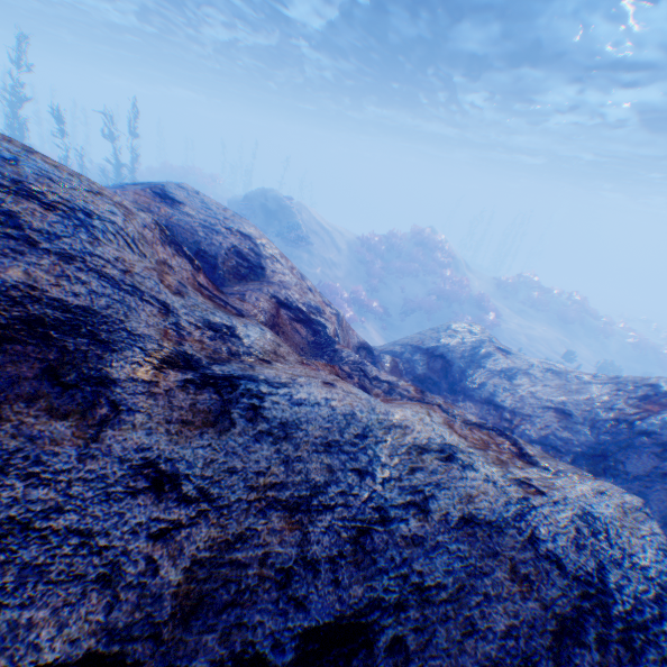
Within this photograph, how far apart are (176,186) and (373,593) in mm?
5171

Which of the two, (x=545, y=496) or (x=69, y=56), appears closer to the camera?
(x=545, y=496)

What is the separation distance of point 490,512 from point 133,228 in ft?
10.6

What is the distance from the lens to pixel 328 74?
25.6 meters

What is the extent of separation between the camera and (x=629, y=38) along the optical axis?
42.7 ft

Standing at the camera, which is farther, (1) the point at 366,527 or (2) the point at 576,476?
(2) the point at 576,476

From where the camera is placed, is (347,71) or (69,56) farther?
(69,56)

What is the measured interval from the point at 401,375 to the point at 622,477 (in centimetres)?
345

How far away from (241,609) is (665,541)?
257 cm

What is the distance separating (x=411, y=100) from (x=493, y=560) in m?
31.6

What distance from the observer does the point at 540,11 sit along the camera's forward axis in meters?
12.7

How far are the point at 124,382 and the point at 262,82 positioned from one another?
38660 mm

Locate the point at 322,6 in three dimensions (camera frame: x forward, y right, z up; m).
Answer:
(15.88, -0.48, 14.25)

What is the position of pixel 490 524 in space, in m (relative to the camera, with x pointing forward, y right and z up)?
(2.17, 0.95, -1.16)

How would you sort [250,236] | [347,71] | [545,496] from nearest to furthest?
1. [545,496]
2. [250,236]
3. [347,71]

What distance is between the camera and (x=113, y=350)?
6.75 feet

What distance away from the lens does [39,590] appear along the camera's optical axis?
4.48 feet

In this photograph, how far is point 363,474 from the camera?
90.0 inches

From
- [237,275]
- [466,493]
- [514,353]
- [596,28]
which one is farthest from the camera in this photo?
[596,28]

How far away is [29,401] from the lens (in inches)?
67.5

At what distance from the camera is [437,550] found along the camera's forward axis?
2043mm

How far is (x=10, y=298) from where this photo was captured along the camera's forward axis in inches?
73.3

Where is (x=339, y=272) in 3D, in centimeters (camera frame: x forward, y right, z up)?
(1986, 32, 336)
